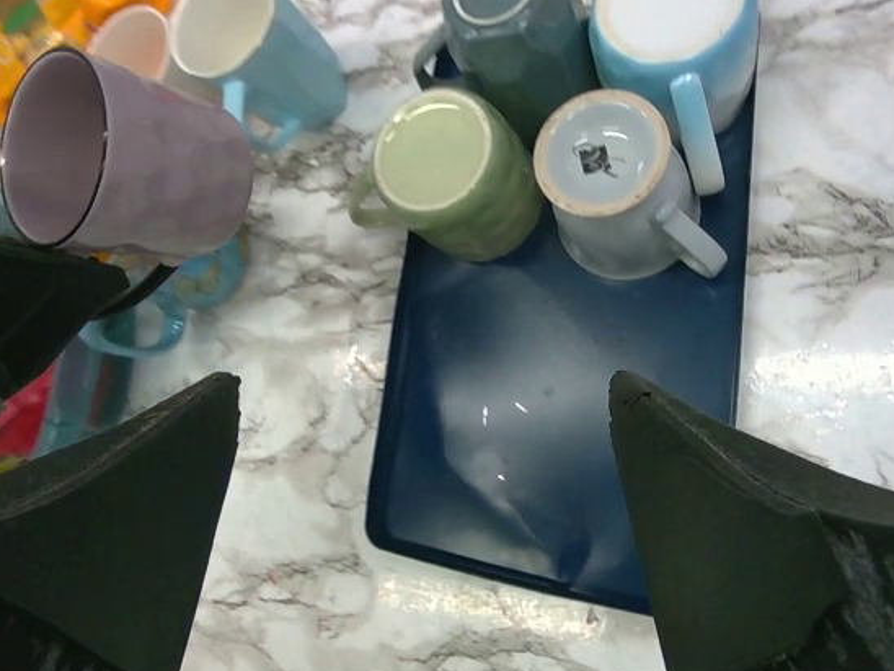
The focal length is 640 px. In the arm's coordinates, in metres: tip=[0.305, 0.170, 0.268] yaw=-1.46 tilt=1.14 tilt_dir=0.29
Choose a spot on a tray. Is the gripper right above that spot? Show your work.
Tray: pixel (496, 484)
Spot straight below the gripper: (598, 426)
Offset right in the image ≈ -0.064 m
Offset up in the image ≈ -0.033 m
Image right, in the arm's axes = (cos(yaw), sin(yaw)) = (cos(-1.46), sin(-1.46)) = (0.111, -0.994)
Image up, in the arm's axes = (-sin(yaw), cos(yaw)) = (0.994, 0.111)
Move = offset right * image right + offset up * image up = -0.064 * (0.111, -0.994) + (-0.033) * (0.994, 0.111) = (-0.040, 0.060) m
Goal = tip + move = (0.305, 0.170) + (-0.040, 0.060) = (0.265, 0.230) m
Distance to move = sqrt((-0.040)^2 + 0.060^2) = 0.072 m
Lined up (within 0.02 m)? 0.072 >= 0.02, so no
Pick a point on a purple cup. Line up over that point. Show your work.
Purple cup: pixel (123, 165)
Spot straight below the gripper: (598, 426)
Offset right in the image ≈ -0.159 m
Offset up in the image ≈ 0.107 m
Image right, in the arm's axes = (cos(yaw), sin(yaw)) = (cos(-1.46), sin(-1.46)) = (0.111, -0.994)
Image up, in the arm's axes = (-sin(yaw), cos(yaw)) = (0.994, 0.111)
Move = offset right * image right + offset up * image up = -0.159 * (0.111, -0.994) + 0.107 * (0.994, 0.111) = (0.089, 0.170) m
Goal = tip + move = (0.305, 0.170) + (0.089, 0.170) = (0.394, 0.340) m
Distance to move = sqrt(0.089^2 + 0.170^2) = 0.192 m
Already lined up (within 0.02 m)? 0.192 >= 0.02, so no
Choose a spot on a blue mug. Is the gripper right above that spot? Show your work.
Blue mug: pixel (674, 23)
Spot straight below the gripper: (598, 426)
Offset right in the image ≈ 0.066 m
Offset up in the image ≈ 0.193 m
Image right, in the arm's axes = (cos(yaw), sin(yaw)) = (cos(-1.46), sin(-1.46)) = (0.111, -0.994)
Image up, in the arm's axes = (-sin(yaw), cos(yaw)) = (0.994, 0.111)
Move = offset right * image right + offset up * image up = 0.066 * (0.111, -0.994) + 0.193 * (0.994, 0.111) = (0.199, -0.044) m
Goal = tip + move = (0.305, 0.170) + (0.199, -0.044) = (0.504, 0.126) m
Distance to move = sqrt(0.199^2 + (-0.044)^2) = 0.204 m
Lined up (within 0.02 m)? 0.204 >= 0.02, so no
